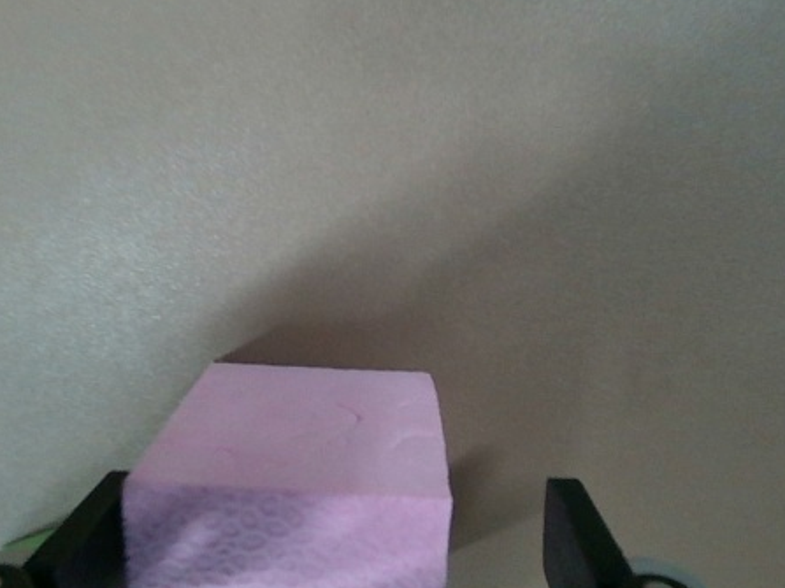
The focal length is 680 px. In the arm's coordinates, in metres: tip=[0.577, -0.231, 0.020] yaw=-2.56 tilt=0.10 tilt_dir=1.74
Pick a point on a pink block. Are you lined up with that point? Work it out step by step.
Pink block: at (287, 506)
Spot straight below the gripper: (345, 512)
Error right in the picture ≈ -0.006 m
Error up in the picture ≈ 0.024 m
Picture right, in the arm's axes = (cos(yaw), sin(yaw)) = (cos(-2.56), sin(-2.56)) = (-0.836, -0.549)
Picture up, in the arm's axes = (-sin(yaw), cos(yaw)) = (0.549, -0.836)
Move = error right × picture right + error up × picture up = -0.006 × (-0.836, -0.549) + 0.024 × (0.549, -0.836) = (0.018, -0.017) m
Goal = tip + move = (0.577, -0.231) + (0.018, -0.017) = (0.595, -0.248) m
Distance to move = √(0.018² + (-0.017)²) = 0.025 m
Lined up (within 0.02 m)? 0.025 ≥ 0.02, so no
